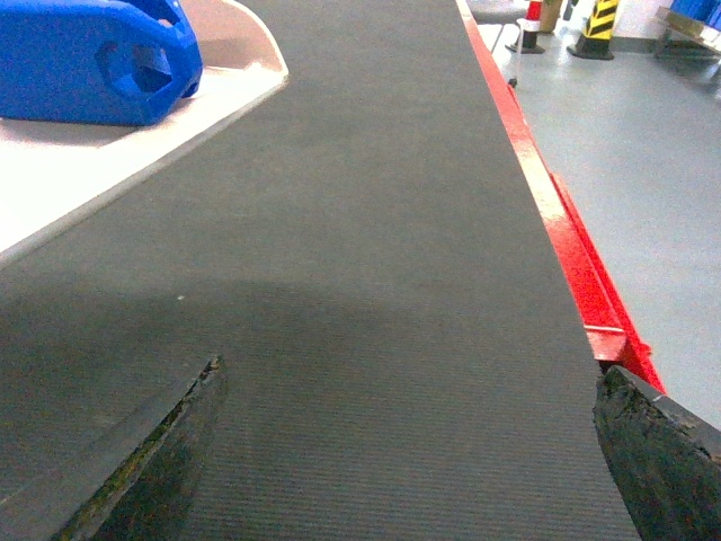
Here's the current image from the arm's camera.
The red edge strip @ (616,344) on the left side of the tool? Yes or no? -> no
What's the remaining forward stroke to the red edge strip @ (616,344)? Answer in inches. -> 6.9 in
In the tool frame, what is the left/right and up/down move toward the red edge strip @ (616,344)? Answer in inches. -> right: 6.3 in; down: 4.9 in
